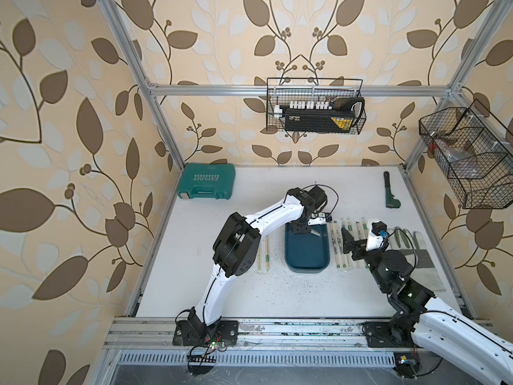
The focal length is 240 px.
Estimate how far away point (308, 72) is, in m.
0.894
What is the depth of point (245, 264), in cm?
55.7
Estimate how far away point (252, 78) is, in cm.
91.4
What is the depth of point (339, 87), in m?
0.925
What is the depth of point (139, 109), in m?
0.923
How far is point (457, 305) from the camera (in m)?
0.815
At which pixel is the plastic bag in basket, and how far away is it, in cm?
(452, 153), 74.6 cm
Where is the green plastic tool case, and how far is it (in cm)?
(215, 181), 111.0 cm
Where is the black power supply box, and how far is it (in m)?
(297, 120), 0.850 m
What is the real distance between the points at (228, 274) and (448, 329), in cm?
50.6
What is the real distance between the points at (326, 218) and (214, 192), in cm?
52.0
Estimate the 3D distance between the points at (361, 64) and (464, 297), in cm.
93.7
